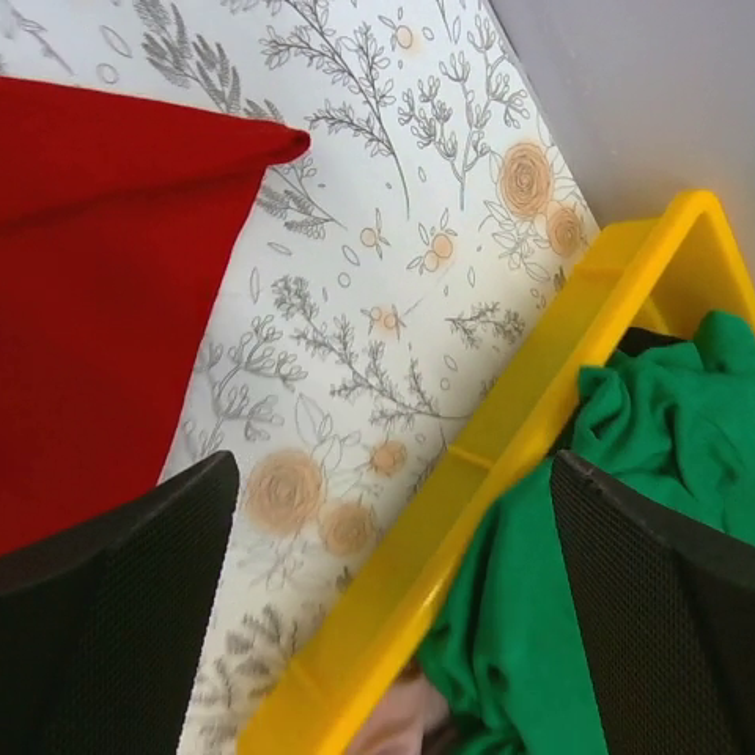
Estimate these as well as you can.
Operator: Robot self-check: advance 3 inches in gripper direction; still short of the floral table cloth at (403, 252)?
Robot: Yes
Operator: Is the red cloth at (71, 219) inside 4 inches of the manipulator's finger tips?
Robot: No
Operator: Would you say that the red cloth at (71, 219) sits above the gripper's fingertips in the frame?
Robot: Yes
